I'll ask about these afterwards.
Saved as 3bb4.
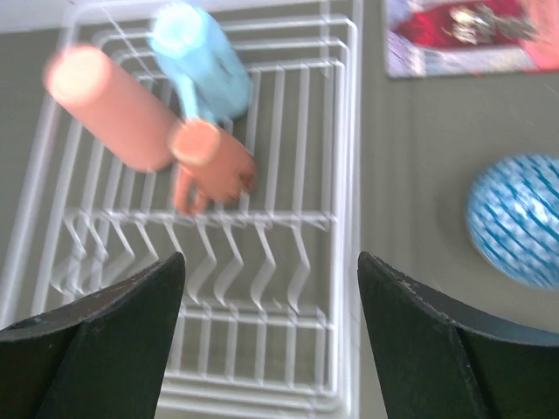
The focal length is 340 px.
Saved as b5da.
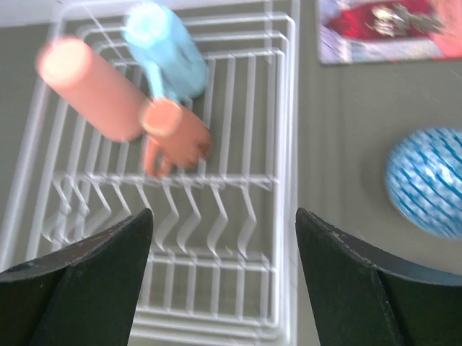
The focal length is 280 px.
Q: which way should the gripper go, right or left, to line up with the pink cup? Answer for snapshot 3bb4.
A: left
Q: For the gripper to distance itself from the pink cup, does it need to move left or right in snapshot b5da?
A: right
